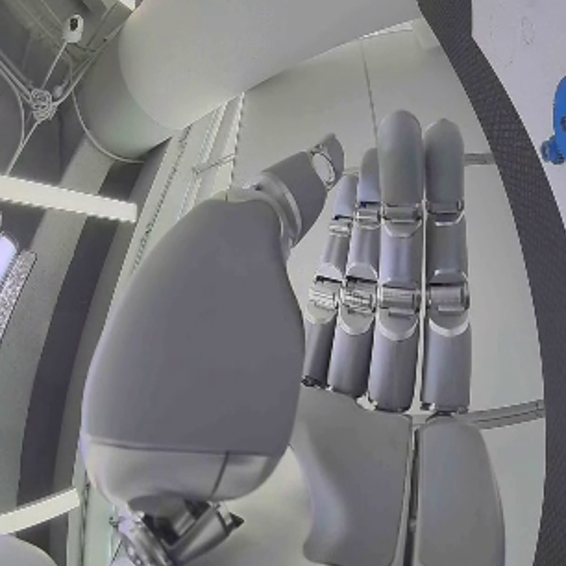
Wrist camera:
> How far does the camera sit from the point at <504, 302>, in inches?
Close to 26.1in.
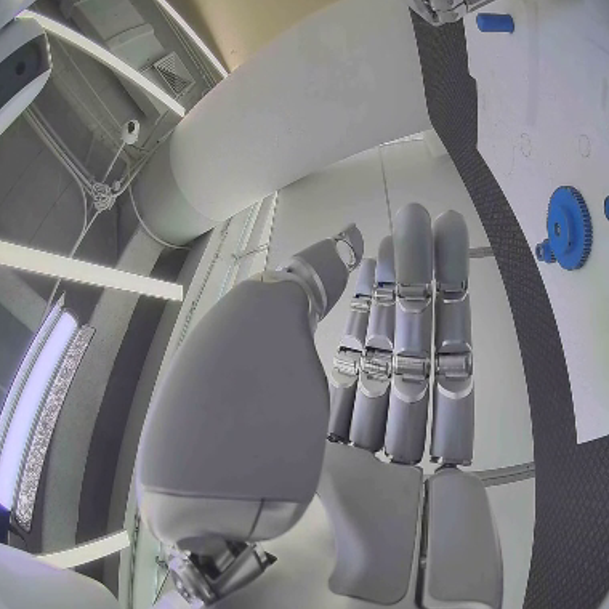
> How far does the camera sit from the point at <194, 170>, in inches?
Close to 45.6in.
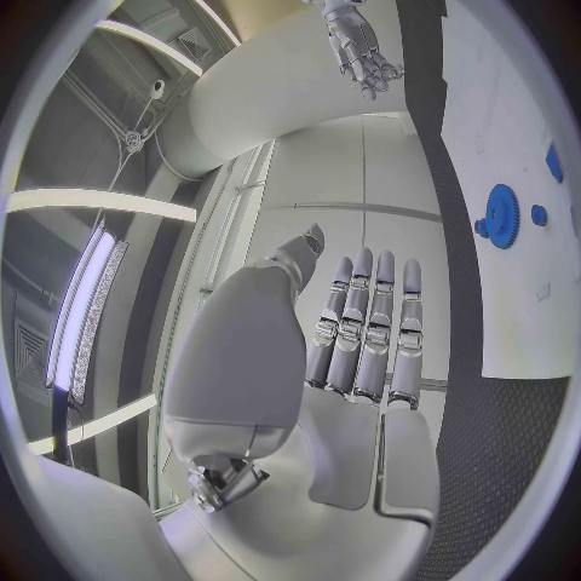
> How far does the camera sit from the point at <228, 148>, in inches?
Close to 42.9in.
